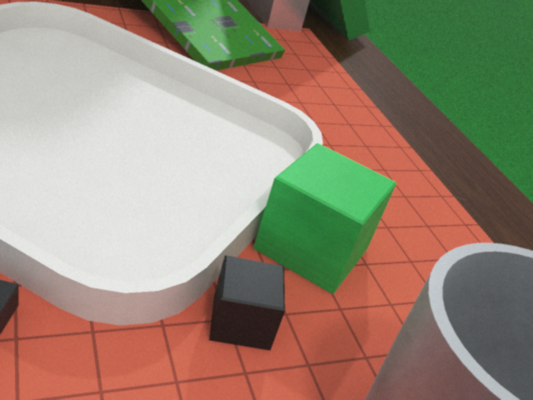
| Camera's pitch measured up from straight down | 55 degrees |
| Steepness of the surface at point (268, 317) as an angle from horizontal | 90 degrees |
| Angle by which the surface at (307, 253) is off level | 90 degrees |
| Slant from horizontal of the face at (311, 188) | 1 degree |
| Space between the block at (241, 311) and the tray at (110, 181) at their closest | 0.5 centimetres |
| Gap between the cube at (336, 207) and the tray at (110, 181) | 0.4 centimetres |
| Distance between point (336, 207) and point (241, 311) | 7.6 centimetres |
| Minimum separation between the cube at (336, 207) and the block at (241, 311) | 3.2 centimetres |
